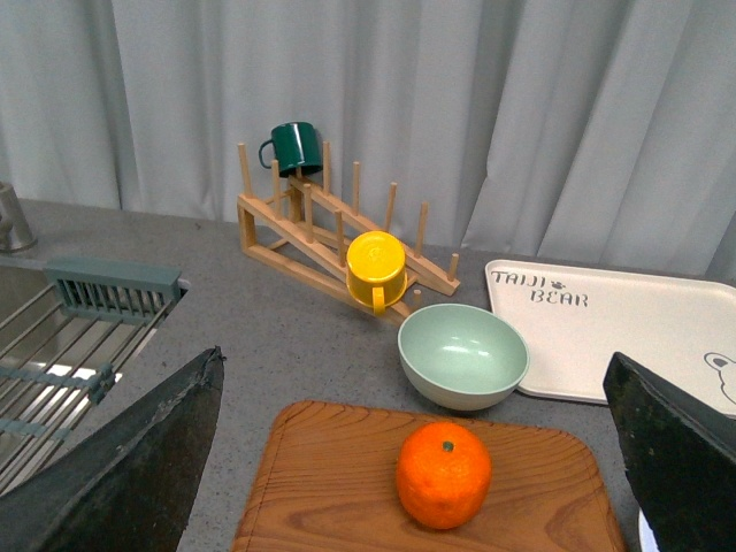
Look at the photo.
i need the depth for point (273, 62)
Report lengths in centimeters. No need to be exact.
Roughly 66 centimeters from the viewpoint.
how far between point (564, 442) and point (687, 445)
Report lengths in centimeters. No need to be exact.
Roughly 41 centimeters.
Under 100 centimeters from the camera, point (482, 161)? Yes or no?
Yes.
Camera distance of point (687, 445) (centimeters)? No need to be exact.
Depth: 8 centimeters.
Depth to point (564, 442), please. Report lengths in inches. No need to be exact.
It's 17 inches away.
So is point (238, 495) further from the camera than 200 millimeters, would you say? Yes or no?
Yes.
